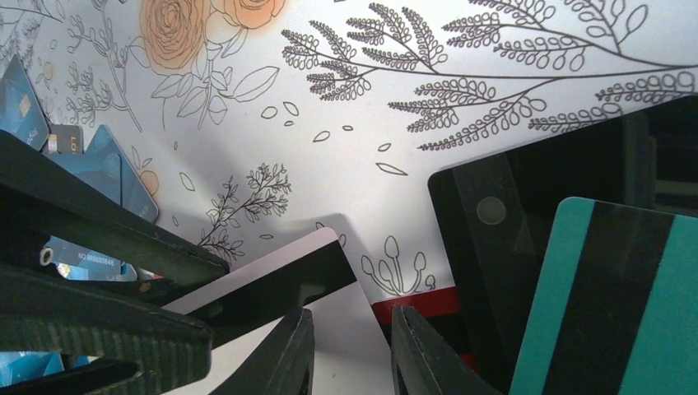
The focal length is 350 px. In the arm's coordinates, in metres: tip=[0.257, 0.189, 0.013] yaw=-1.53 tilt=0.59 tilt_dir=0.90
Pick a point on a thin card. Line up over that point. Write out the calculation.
Thin card: at (95, 169)
Spot straight below the gripper: (361, 323)
Error right in the image ≈ -0.135 m
Error up in the image ≈ 0.045 m
Image right, in the arm's axes = (cos(yaw), sin(yaw)) = (cos(-1.53), sin(-1.53)) = (0.041, -0.999)
Image up, in the arm's axes = (-sin(yaw), cos(yaw)) = (0.999, 0.041)
Move = error right · image right + error up · image up = -0.135 · (0.041, -0.999) + 0.045 · (0.999, 0.041) = (0.039, 0.137) m
Goal = tip + move = (0.257, 0.189) + (0.039, 0.137) = (0.296, 0.326) m
Length of the move = √(0.039² + 0.137²) = 0.142 m
Lined up to begin with (within 0.02 m)? 0.142 ≥ 0.02, so no
